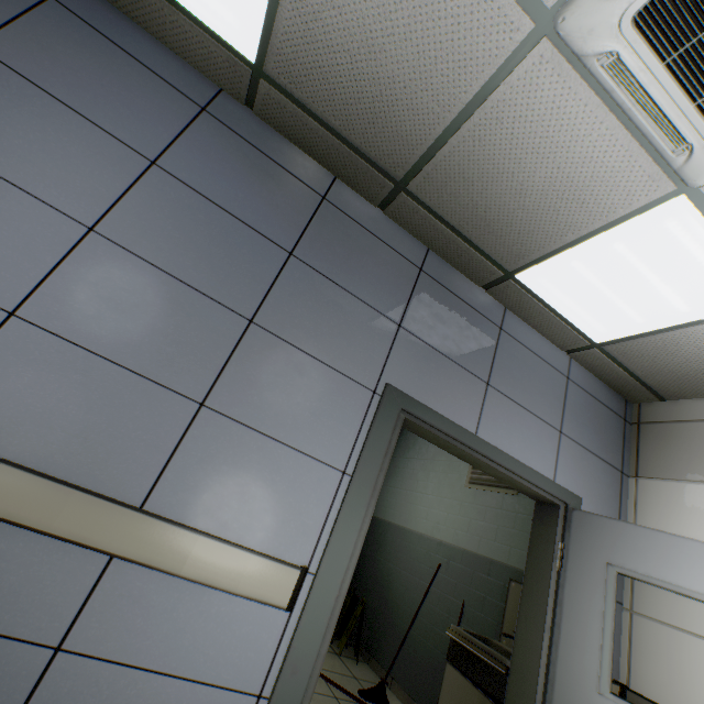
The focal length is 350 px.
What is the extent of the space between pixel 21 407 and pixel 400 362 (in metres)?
1.82

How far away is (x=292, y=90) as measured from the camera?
1.94 meters

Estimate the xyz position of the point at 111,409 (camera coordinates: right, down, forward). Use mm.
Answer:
(-1026, 246, 1502)

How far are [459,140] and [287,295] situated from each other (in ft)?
4.01

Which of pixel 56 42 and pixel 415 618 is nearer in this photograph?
pixel 56 42

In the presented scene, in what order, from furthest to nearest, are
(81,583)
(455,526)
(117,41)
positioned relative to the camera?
(455,526) > (117,41) > (81,583)

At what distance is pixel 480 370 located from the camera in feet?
8.30

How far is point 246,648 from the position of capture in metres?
1.53

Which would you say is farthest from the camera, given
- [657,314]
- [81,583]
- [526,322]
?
[526,322]

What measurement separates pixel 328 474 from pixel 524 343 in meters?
1.92

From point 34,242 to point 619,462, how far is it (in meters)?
4.22

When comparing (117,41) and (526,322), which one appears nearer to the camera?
(117,41)

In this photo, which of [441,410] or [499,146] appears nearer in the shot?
[499,146]

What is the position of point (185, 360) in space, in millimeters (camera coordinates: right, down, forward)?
(-793, 39, 1675)

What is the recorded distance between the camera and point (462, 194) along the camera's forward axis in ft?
6.88

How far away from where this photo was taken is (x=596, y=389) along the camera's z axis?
3.12 m

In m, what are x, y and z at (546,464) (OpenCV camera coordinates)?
(1.44, 0.84, 2.62)

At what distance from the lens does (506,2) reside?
134cm

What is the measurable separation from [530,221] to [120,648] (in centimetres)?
282

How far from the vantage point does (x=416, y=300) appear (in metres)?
2.41

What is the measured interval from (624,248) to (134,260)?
2615 mm

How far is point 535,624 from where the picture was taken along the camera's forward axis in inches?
91.4

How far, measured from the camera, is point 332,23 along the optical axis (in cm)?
161
